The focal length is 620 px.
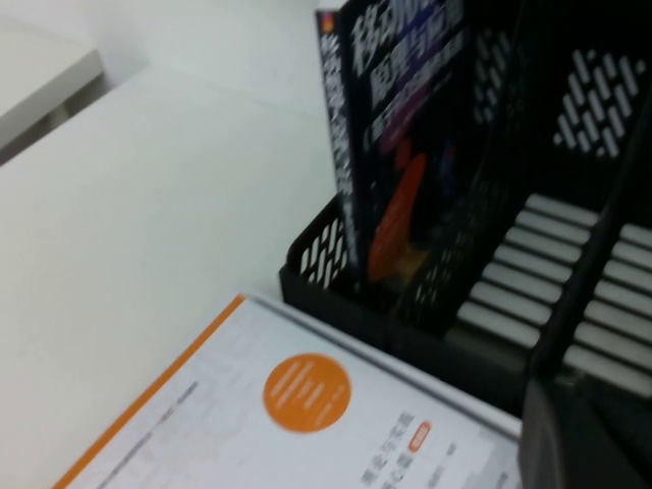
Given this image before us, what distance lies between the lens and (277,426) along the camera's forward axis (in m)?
0.337

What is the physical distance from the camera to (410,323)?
1.316 ft

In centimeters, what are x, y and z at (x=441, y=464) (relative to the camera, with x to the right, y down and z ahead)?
(6.0, 10.4, 31.5)

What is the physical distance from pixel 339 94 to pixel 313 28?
302mm

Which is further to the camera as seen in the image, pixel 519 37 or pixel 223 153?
pixel 223 153

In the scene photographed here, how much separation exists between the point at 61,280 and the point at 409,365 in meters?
0.305

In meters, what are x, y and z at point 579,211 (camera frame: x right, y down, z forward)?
(0.218, -0.040, 0.532)

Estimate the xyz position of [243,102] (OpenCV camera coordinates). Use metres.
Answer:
(-0.085, -0.167, 0.662)

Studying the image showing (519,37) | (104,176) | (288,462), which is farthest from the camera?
(104,176)

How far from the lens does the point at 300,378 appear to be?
0.357 meters

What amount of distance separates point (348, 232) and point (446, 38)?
16.5cm

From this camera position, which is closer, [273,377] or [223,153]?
[273,377]

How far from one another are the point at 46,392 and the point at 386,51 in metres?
0.330

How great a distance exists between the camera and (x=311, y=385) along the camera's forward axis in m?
0.352

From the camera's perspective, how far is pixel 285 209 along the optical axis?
0.550m

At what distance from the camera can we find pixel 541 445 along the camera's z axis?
0.343ft

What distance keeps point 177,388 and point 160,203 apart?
25.0 centimetres

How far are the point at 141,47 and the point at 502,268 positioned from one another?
0.517m

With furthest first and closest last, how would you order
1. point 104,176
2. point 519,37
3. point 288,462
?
1. point 104,176
2. point 519,37
3. point 288,462

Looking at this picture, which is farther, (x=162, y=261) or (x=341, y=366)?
(x=162, y=261)

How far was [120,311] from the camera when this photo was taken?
0.488 metres

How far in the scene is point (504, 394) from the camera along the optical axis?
0.342m

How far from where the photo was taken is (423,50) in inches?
16.47
